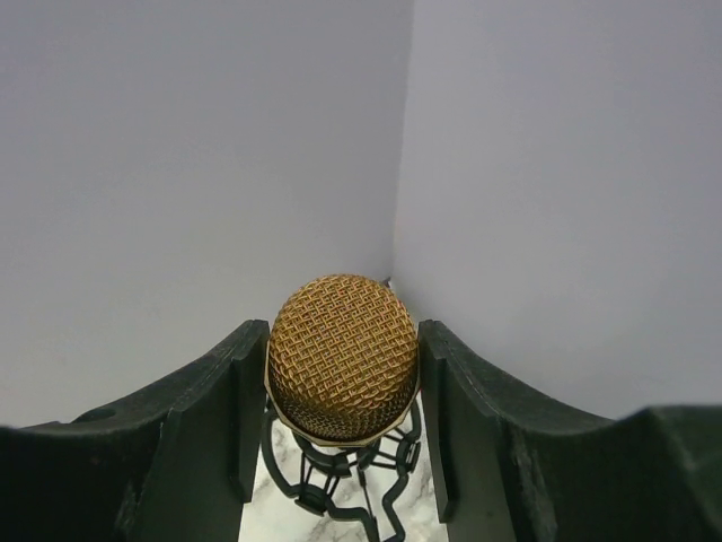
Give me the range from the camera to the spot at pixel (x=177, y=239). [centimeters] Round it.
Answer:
~38cm
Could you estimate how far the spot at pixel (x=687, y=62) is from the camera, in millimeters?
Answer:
~230mm
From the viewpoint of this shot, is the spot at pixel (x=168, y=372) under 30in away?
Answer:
yes
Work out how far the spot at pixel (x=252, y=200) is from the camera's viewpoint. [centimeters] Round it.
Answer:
~40cm
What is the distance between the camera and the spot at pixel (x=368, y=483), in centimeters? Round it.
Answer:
~49cm
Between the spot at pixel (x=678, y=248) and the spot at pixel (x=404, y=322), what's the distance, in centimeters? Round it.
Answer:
~24cm
